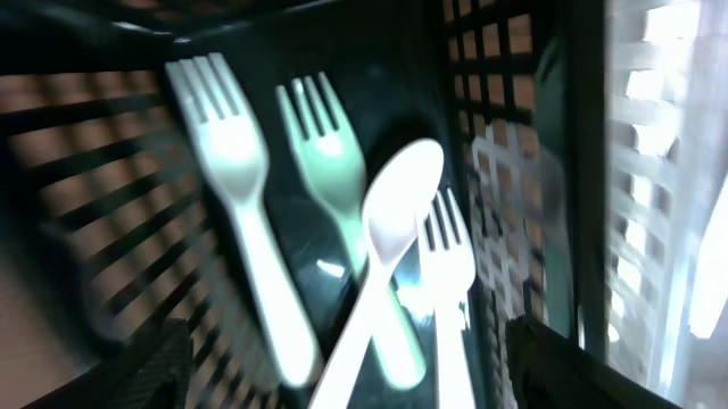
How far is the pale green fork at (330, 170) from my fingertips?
76 millimetres
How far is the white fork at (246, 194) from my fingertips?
84 millimetres
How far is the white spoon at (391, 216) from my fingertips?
61 millimetres
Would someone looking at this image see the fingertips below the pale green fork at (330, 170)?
yes
